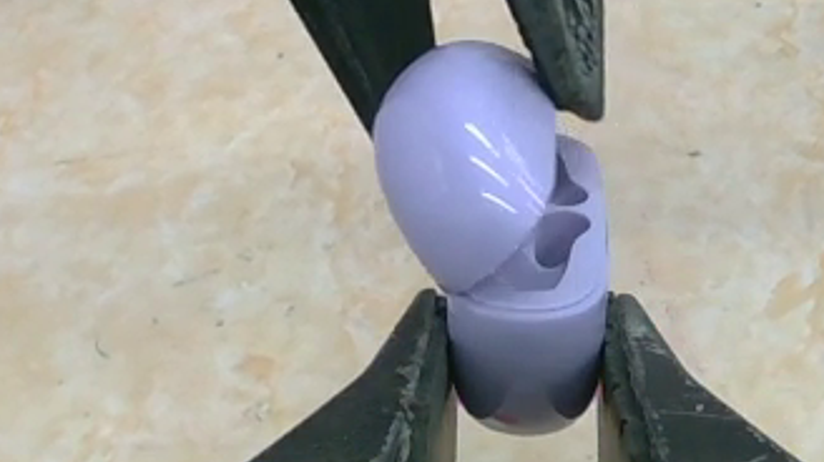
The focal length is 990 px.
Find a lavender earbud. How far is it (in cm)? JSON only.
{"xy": [496, 199], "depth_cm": 11.2}
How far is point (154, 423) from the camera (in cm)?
42.5
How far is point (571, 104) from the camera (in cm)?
12.9
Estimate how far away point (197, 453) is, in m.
0.41
